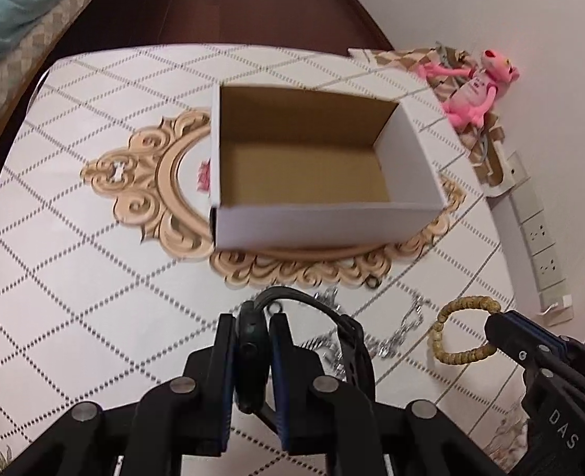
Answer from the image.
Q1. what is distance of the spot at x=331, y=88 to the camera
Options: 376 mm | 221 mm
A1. 376 mm

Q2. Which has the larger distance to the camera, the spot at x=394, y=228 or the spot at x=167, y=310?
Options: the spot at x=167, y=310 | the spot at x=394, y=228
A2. the spot at x=394, y=228

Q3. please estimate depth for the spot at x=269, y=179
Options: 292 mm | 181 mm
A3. 292 mm

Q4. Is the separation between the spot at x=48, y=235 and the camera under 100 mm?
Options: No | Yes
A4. No

